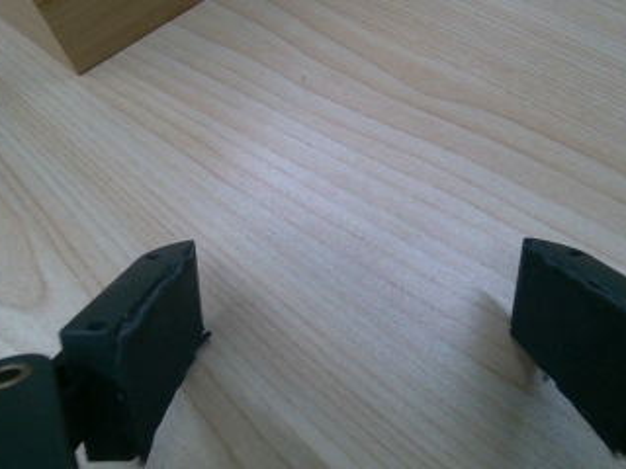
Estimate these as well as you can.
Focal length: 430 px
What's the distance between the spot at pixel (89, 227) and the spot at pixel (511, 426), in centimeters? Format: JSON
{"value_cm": 11.6}
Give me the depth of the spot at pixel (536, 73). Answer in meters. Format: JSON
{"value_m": 0.144}
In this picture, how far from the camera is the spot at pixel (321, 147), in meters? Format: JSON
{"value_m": 0.129}
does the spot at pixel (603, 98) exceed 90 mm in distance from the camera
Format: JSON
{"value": true}
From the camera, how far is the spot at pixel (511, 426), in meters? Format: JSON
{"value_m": 0.090}
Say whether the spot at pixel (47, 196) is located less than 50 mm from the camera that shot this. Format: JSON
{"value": false}
